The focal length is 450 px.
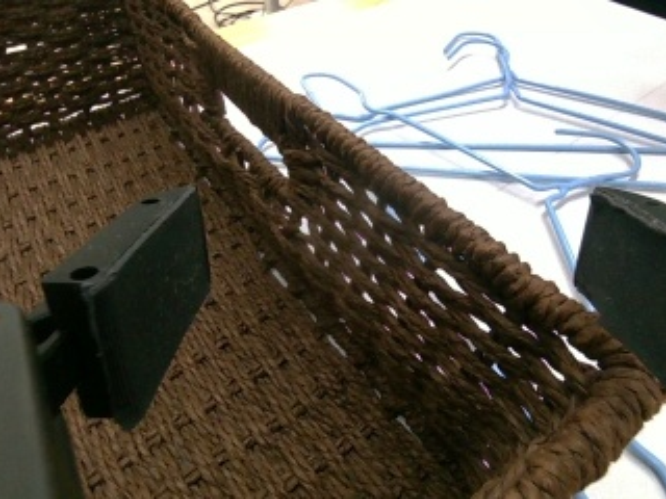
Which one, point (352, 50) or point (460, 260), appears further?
point (352, 50)

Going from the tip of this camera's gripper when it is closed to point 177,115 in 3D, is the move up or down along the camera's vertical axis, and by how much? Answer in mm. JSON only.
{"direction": "up", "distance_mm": 87}

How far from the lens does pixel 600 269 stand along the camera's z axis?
8.5 cm

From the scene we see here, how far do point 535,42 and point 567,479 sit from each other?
0.487m

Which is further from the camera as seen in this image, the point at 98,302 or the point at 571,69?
the point at 571,69

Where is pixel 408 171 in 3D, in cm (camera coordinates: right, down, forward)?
(5.5, -5.6, 32.0)

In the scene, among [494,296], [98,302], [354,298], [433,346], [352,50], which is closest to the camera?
[98,302]

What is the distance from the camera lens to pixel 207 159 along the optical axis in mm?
296

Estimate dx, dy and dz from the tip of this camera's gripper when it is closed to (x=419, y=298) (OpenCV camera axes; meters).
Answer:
(0.016, 0.021, 0.040)

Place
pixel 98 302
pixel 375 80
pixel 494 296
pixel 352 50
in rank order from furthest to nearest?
pixel 352 50
pixel 375 80
pixel 494 296
pixel 98 302

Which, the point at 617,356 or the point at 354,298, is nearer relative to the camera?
the point at 617,356

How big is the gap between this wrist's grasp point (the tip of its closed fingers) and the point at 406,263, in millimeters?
42

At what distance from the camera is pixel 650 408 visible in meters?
0.084

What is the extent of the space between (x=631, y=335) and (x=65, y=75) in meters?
0.379

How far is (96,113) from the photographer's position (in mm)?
356

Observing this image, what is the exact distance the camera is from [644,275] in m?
0.073

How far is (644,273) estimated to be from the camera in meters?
0.073

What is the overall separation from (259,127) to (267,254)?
81 mm

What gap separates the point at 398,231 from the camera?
0.474ft

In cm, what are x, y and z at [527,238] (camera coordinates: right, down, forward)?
(12.2, -0.7, 27.4)

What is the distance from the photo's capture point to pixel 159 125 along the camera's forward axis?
35.1 cm

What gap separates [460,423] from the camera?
0.513 ft

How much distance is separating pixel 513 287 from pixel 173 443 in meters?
0.159

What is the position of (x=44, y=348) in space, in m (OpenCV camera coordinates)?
(-0.040, 0.014, 0.066)

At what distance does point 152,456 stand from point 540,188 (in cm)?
27.6

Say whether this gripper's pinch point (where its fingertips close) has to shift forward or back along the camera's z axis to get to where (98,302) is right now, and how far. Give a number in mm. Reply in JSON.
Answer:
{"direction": "back", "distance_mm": 40}

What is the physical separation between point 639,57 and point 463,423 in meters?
0.457
